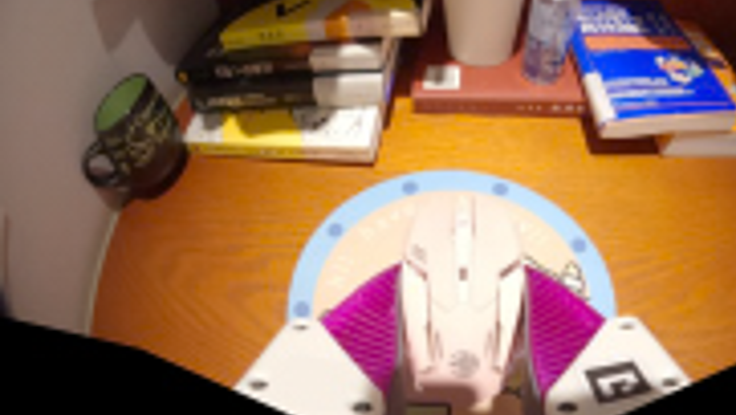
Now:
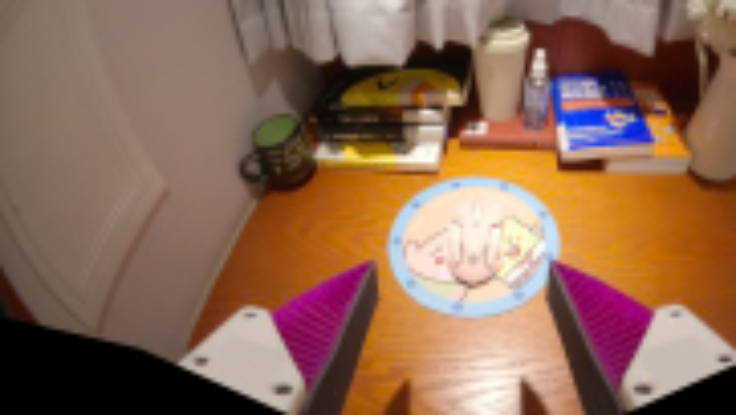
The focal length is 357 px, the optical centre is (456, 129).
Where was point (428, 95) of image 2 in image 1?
[357, 20]
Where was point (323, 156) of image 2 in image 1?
[195, 137]
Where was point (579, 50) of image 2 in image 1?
out of view
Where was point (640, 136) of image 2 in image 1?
[716, 98]
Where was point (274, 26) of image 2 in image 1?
out of view
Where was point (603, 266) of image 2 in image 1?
[684, 332]
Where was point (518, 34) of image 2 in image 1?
out of view
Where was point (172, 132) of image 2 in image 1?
out of view
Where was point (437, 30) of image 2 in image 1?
out of view
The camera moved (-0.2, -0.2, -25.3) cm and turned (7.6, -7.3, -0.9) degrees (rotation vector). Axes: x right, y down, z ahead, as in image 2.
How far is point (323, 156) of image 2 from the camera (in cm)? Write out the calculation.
Match in image 1: (195, 137)
Lens distortion: too large to triangulate
Estimated depth ~ 56.7 cm
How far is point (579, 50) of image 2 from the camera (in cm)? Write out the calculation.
Match in image 1: out of view, so can't triangulate
Estimated depth ~ 61.9 cm
